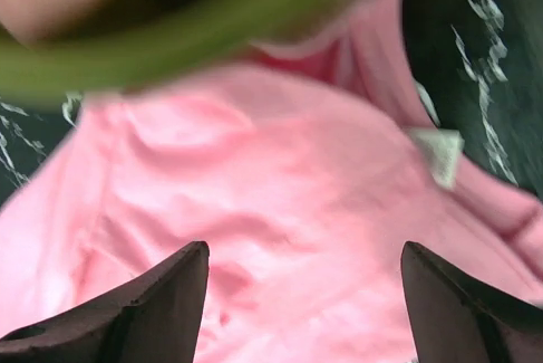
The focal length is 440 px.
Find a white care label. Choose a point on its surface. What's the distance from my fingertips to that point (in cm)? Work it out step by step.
Where the fingertips would meet: pixel (303, 253), depth ≈ 14.9 cm
White care label: pixel (439, 144), depth ≈ 23.6 cm
Ahead = object depth − fingertip depth = 23.6 − 14.9 = 8.7 cm
Right of the fingertips ≈ 7.3 cm
Down from the fingertips ≈ -4.8 cm
Straight-line distance = √(ahead² + right² + down²) = √(8.7² + 7.3² + (-4.8)²) = 12.3 cm
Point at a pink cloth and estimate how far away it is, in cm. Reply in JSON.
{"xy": [278, 166], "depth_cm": 25.7}
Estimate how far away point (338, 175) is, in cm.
24.9
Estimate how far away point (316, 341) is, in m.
0.301
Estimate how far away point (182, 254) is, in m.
0.134
